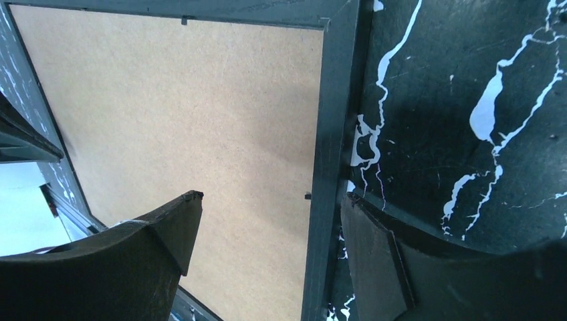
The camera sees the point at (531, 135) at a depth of 10.7 cm.
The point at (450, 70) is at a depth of 11.4 cm.
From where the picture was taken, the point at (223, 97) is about 19.2 cm away.
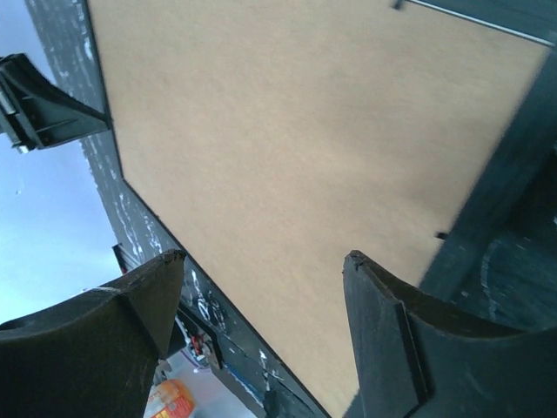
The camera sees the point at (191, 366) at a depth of 71.2 cm.
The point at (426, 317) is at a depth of 7.8 cm.
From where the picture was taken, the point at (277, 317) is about 32.7 cm away.
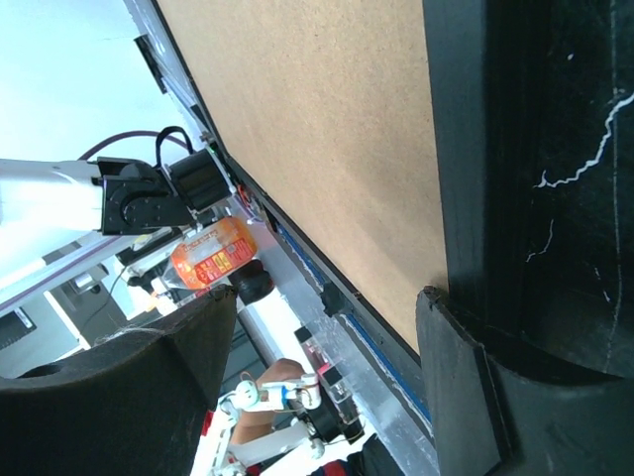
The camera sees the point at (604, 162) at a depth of 7.5 cm.
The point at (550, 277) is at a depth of 10.6 cm.
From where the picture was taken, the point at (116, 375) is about 7.4 cm away.
